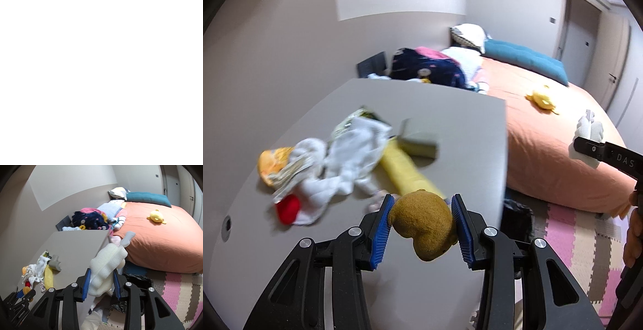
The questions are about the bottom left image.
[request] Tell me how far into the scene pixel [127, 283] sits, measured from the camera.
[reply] 7.9 cm
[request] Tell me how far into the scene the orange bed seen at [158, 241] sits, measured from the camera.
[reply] 59.0 cm
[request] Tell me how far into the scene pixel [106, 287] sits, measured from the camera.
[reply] 11.1 cm
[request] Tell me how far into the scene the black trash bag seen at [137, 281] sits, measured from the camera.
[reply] 67.3 cm
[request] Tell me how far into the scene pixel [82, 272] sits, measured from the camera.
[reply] 24.2 cm
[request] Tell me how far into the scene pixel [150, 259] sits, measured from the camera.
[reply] 70.9 cm
